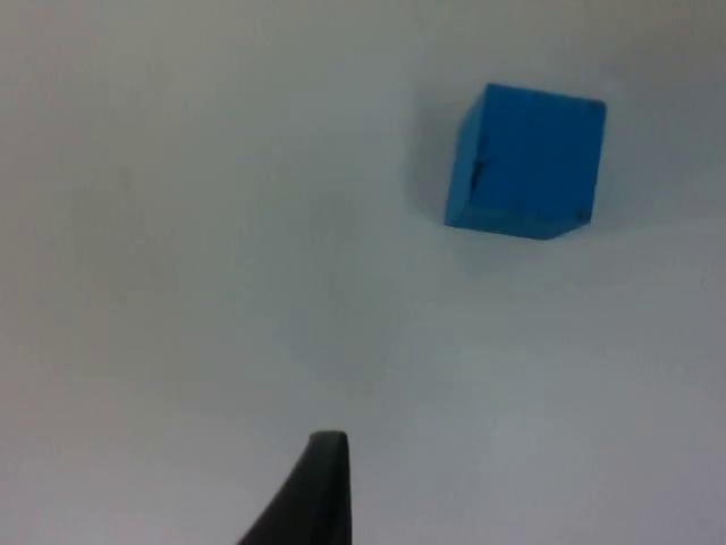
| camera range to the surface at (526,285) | 0.313 metres |
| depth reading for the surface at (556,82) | 0.330 metres |
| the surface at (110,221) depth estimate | 0.307 metres |
